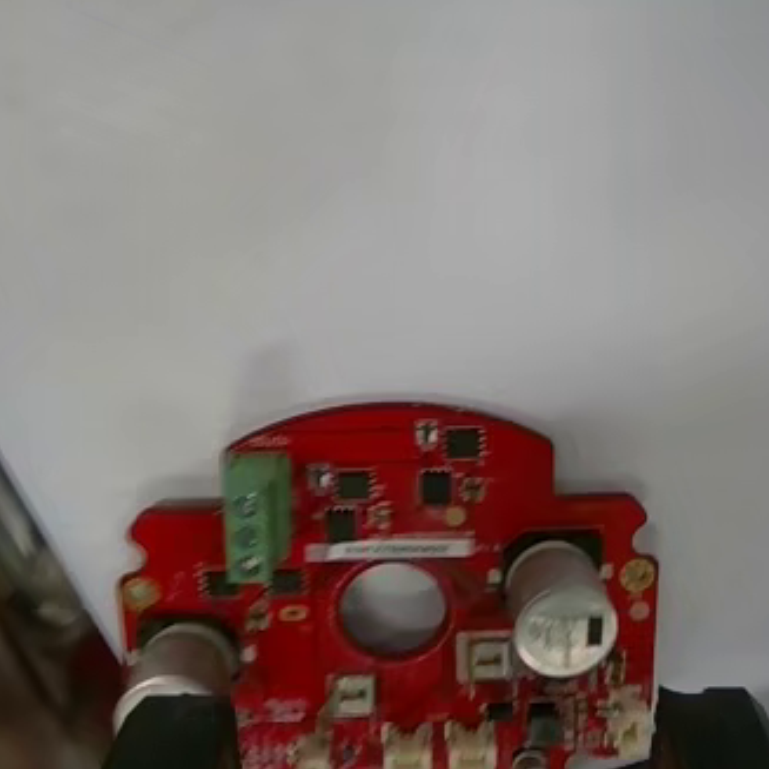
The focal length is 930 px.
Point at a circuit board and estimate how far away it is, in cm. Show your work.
Location: (379, 532)
Opposite edges: (123, 636), (654, 636)
Span in pixels = 654 - 123 = 531 px
Actual span ≈ 9.1 cm
Depth = focal length × actual span / span in pixels = 930 × 9.1 / 531 = 15.9 cm
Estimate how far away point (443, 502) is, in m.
0.152
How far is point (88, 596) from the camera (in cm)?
15.9
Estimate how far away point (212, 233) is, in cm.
13.9
